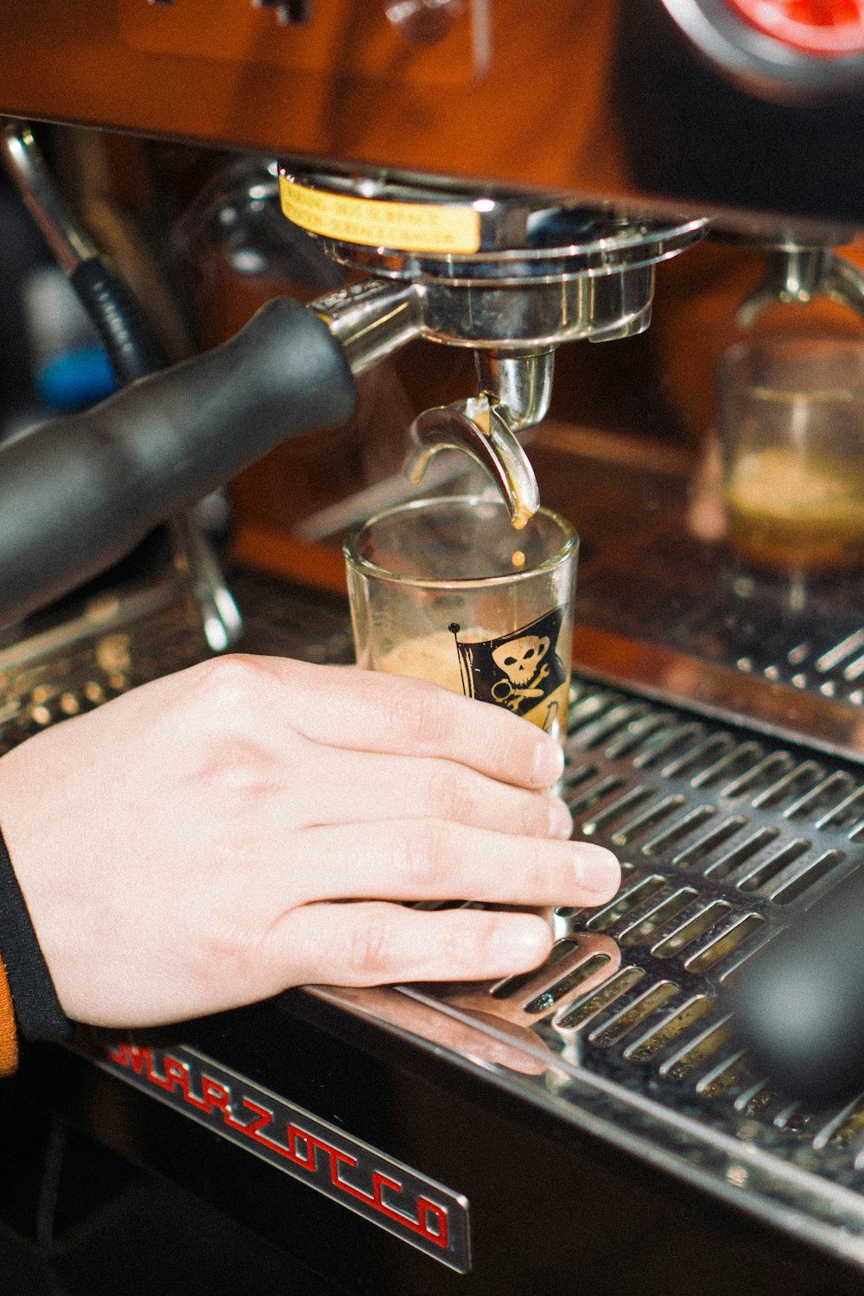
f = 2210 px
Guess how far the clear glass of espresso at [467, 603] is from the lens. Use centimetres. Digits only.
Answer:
55.5
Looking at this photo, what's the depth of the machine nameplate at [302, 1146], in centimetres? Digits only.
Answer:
53.4
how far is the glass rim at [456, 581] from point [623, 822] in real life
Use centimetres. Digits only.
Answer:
8.6
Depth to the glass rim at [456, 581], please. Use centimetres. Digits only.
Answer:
54.9
